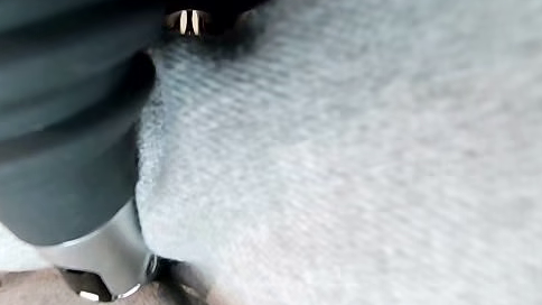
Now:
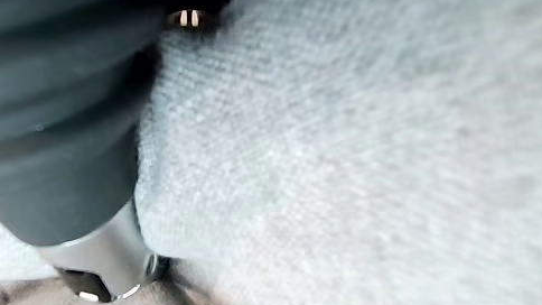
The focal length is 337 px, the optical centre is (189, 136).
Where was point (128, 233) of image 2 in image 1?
on the gripper
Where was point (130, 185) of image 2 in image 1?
on the gripper
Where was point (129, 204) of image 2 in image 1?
on the gripper
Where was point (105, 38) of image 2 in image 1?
on the gripper
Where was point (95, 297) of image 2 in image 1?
on the gripper
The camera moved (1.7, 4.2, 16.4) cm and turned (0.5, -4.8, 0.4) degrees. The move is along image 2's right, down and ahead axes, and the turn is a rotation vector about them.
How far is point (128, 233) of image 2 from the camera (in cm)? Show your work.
In image 1: it moves with the camera, so can't triangulate
Depth ≈ 7.8 cm
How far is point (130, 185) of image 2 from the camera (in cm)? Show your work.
In image 1: it moves with the camera, so can't triangulate
Depth ≈ 7.2 cm
